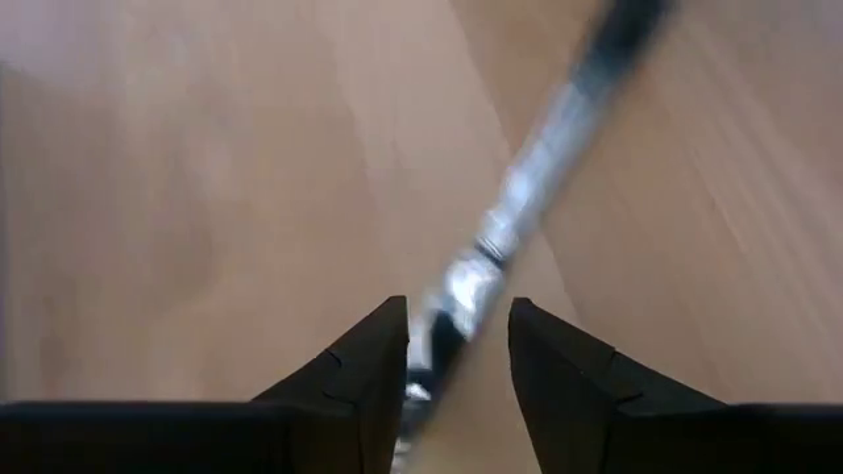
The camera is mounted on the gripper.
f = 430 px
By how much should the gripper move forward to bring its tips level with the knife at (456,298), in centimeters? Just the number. 1.6
